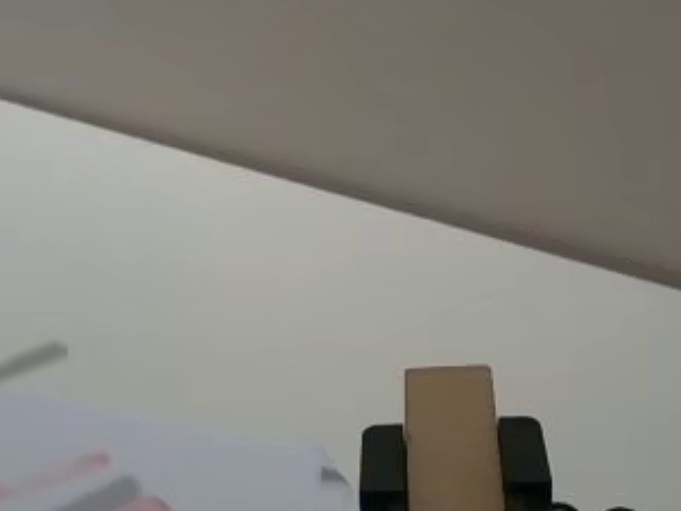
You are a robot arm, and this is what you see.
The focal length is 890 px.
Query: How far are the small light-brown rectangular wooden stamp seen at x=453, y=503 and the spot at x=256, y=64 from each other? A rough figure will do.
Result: 359 millimeters
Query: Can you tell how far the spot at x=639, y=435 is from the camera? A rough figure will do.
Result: 317 millimeters
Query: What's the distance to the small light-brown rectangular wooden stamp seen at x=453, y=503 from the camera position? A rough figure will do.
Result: 152 millimeters
